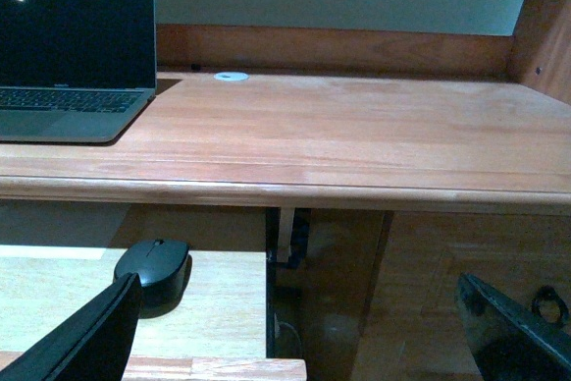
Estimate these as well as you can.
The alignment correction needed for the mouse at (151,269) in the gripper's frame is 96mm to the left and 144mm down.
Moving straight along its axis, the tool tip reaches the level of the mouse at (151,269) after 174mm.
